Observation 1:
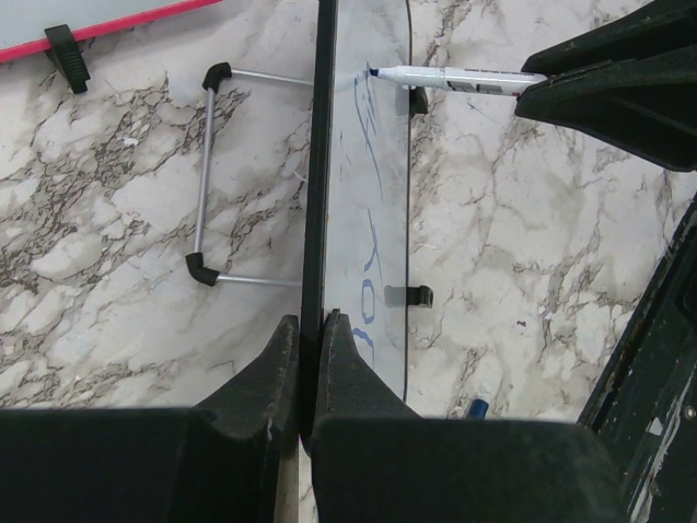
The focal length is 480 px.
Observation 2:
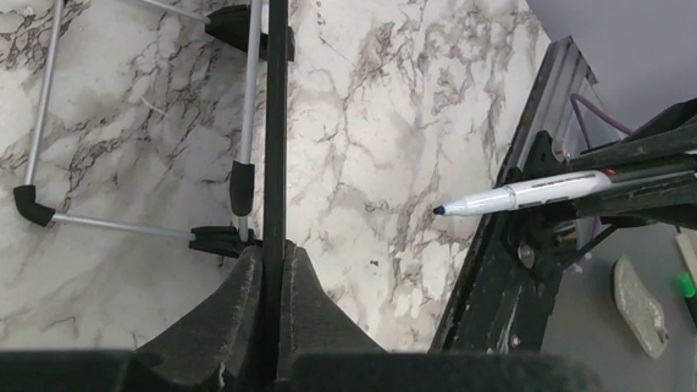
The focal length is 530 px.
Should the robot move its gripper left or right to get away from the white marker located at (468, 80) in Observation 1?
left
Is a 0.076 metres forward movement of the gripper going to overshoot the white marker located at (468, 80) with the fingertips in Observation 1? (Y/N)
N
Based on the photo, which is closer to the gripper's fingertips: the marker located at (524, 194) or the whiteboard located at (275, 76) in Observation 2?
whiteboard
